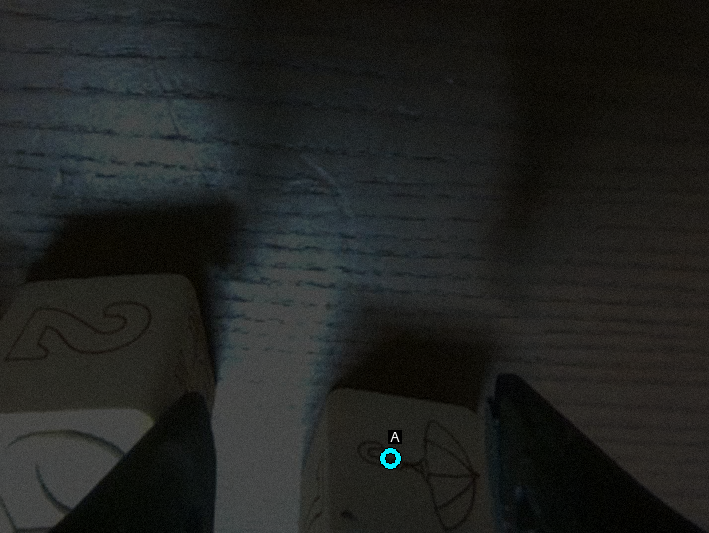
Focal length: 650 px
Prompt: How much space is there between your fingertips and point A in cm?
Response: 1.9 cm

